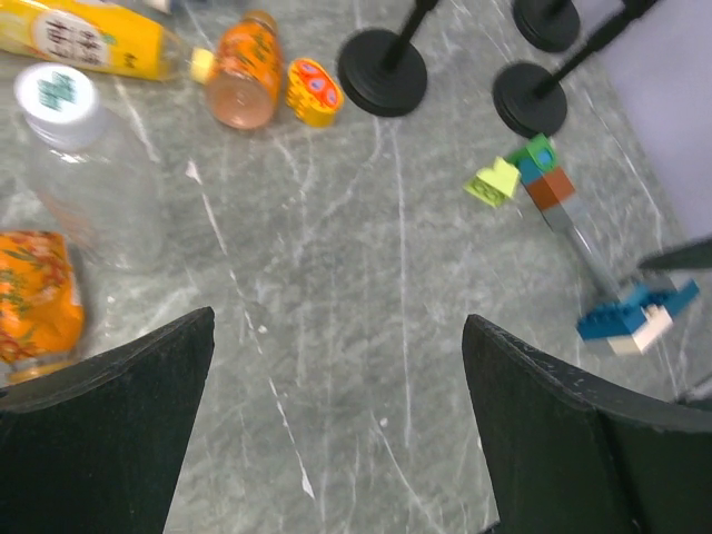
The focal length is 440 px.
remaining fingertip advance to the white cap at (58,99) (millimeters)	89
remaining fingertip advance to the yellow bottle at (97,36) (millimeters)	291
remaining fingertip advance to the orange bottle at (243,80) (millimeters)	275
